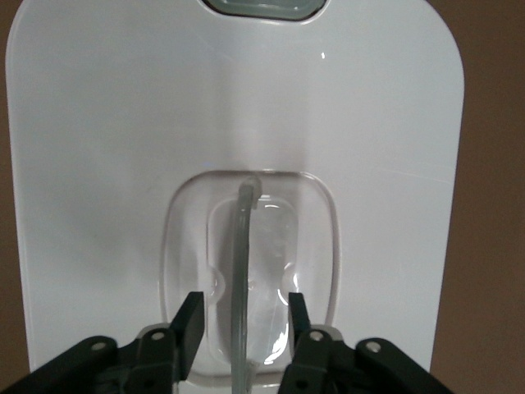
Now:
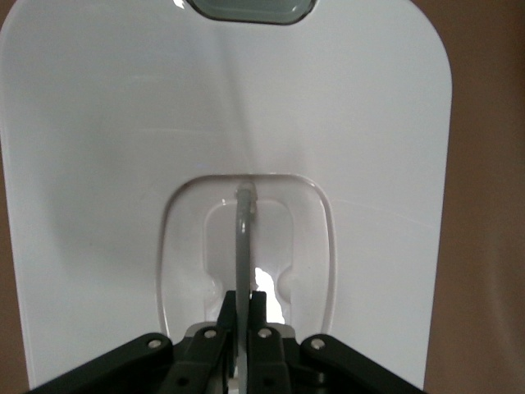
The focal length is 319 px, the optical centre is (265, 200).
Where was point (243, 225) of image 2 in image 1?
moved
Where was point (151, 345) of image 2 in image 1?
on the gripper
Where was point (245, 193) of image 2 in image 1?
moved
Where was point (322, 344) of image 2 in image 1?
on the gripper
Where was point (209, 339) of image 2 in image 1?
on the gripper
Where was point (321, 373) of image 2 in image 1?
on the gripper
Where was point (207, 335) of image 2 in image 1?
on the gripper
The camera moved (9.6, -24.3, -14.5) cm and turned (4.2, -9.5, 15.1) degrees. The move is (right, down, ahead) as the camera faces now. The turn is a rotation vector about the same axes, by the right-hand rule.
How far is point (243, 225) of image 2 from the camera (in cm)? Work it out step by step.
Same point in image 1: it moved, so can't triangulate
Estimated depth ≈ 18.0 cm
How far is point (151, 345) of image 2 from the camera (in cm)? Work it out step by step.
Same point in image 1: it moves with the camera, so can't triangulate
Estimated depth ≈ 11.0 cm
